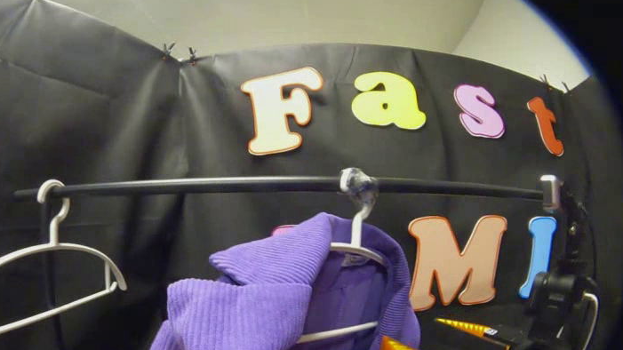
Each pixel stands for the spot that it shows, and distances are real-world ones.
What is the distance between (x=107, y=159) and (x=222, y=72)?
60.1cm

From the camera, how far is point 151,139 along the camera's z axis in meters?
0.730

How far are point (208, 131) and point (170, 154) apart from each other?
161 mm

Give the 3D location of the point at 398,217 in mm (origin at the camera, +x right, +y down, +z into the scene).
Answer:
(242, 115, 746)

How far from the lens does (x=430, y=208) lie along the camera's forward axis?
742 mm

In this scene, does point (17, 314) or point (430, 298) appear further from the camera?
point (430, 298)

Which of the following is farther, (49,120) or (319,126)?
(319,126)

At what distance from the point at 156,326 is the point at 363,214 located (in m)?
0.720

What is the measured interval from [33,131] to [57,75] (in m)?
0.185

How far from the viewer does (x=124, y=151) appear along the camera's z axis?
608 mm

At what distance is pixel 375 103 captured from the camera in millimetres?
855

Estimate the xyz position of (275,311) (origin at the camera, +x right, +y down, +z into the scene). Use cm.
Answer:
(-1.5, 8.0, 13.2)

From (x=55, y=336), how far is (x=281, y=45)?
1.139m

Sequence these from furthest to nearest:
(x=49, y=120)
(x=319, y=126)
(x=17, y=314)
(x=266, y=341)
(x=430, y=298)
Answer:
(x=319, y=126)
(x=430, y=298)
(x=49, y=120)
(x=17, y=314)
(x=266, y=341)

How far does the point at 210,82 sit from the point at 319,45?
0.435 metres

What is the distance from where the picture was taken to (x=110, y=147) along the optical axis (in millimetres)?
561

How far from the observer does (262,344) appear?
11.1 centimetres

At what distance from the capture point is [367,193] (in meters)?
0.307

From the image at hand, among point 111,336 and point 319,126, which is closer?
point 111,336

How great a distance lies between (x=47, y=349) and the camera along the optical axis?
258 millimetres

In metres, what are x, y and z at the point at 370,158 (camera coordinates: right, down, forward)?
(0.170, -0.057, 0.807)

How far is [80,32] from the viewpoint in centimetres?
49.5

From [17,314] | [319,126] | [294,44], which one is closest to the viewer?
[17,314]
